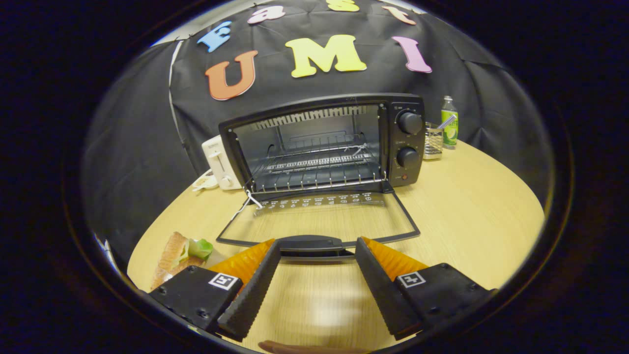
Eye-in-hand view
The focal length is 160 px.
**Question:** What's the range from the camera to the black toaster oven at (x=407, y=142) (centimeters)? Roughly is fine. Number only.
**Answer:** 22

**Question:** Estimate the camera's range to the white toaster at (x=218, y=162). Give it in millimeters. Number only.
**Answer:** 335

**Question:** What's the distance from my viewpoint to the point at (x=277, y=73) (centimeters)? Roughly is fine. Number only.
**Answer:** 54

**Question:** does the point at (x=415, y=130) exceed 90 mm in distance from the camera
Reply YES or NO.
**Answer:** YES

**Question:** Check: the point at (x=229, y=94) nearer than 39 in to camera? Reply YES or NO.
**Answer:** YES

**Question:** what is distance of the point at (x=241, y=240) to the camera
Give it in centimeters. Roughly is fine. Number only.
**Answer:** 21

